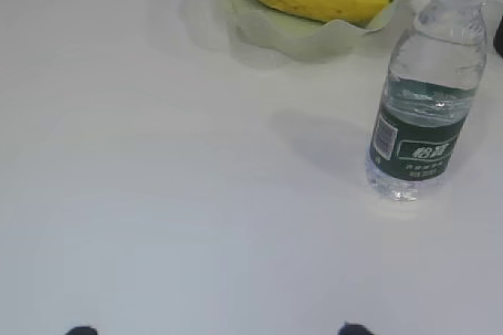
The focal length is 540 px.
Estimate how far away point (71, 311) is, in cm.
37.8
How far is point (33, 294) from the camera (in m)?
0.388
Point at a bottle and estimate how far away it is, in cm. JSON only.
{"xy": [438, 62], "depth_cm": 33.2}
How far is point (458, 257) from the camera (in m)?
0.390
